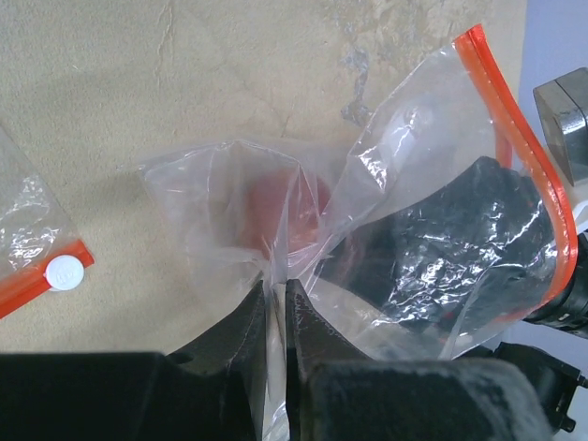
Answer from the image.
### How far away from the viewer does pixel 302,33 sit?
23.7cm

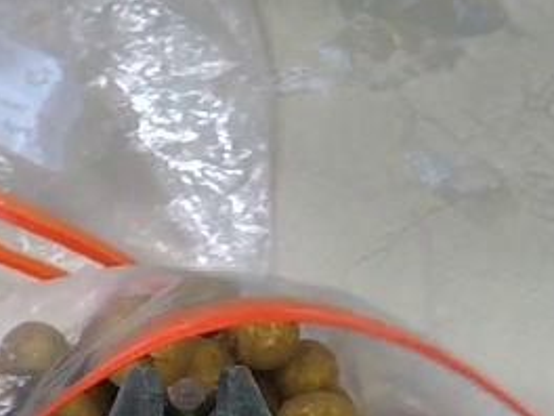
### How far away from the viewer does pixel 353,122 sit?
41.3cm

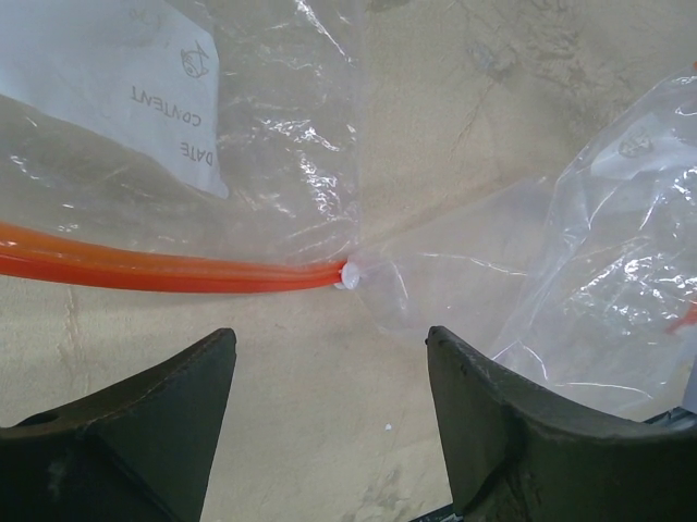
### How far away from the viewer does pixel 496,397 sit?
8.4cm

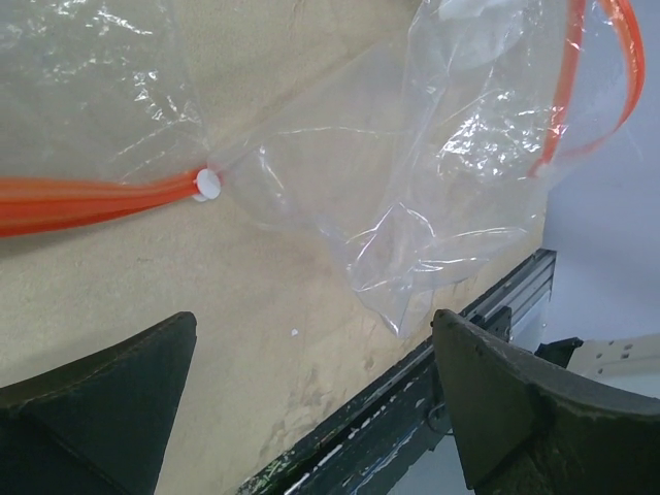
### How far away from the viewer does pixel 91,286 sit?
18.7cm

